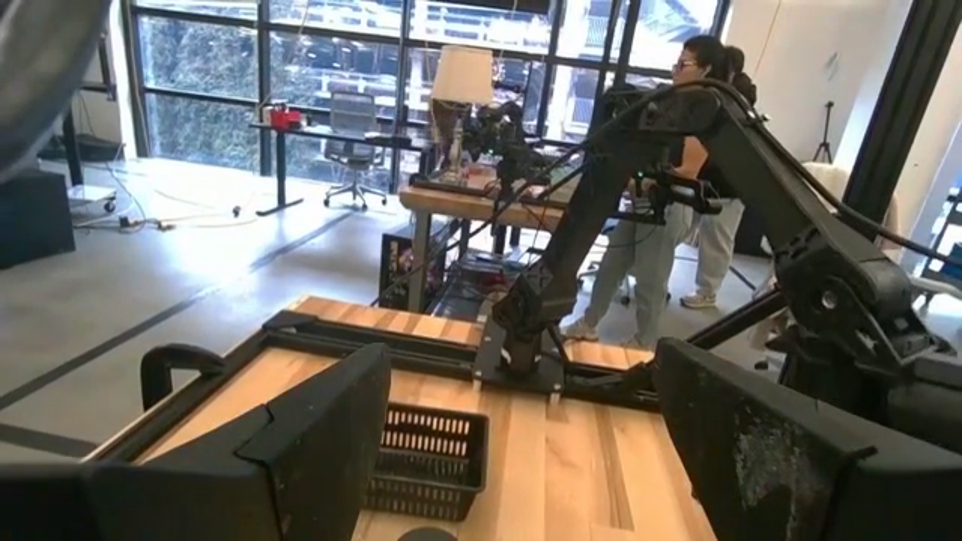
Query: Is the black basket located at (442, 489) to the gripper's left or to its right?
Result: left
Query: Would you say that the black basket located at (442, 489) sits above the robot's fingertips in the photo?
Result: no
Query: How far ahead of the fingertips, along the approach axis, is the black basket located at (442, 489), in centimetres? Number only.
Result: 23.8
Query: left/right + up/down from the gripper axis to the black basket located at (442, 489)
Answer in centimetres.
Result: 4.7 left; 26.5 down
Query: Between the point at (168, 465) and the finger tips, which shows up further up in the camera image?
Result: the finger tips
